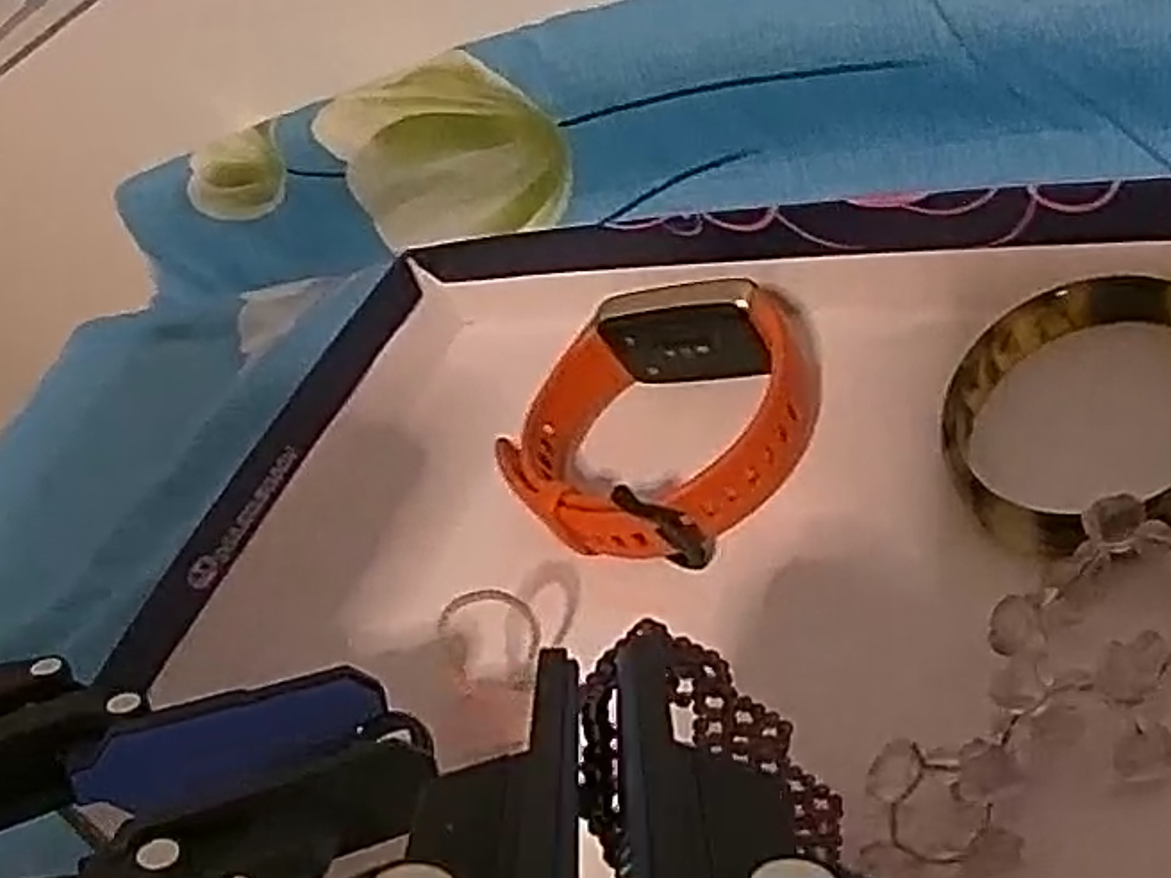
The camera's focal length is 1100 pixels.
Can I get the width of the orange watch at (x=714, y=331)?
6.8 cm
Checking: how far is the orange watch at (x=714, y=331) from my camera right now?
23.9 cm
